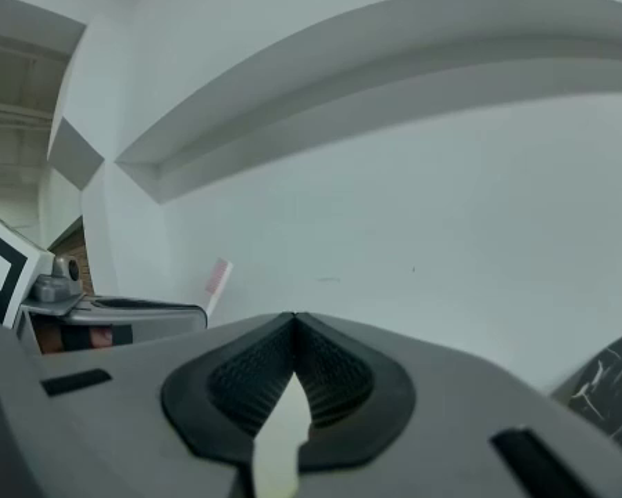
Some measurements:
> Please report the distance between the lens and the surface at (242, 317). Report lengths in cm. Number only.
56.9
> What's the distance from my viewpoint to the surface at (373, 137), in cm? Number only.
36.7
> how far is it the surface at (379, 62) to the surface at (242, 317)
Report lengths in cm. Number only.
71.1
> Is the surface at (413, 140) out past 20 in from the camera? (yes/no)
no
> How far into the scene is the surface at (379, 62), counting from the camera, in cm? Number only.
32.1
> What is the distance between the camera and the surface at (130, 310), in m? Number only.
0.106
